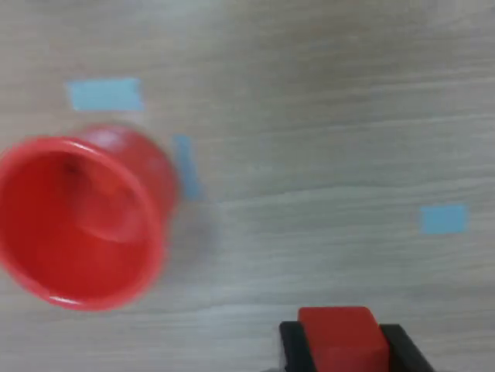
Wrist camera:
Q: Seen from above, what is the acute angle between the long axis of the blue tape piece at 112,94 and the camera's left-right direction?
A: 1 degree
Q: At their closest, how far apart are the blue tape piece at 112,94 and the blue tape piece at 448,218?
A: 184 mm
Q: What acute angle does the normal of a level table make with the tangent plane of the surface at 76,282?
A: 1 degree
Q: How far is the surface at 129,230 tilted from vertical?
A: 77 degrees
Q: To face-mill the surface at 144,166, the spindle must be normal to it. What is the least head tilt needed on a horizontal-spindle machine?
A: 9 degrees
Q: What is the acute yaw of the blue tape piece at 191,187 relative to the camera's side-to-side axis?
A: 81 degrees
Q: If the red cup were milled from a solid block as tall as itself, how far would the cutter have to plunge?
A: 68 mm
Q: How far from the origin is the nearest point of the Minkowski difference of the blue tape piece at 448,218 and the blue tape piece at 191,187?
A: 140 mm
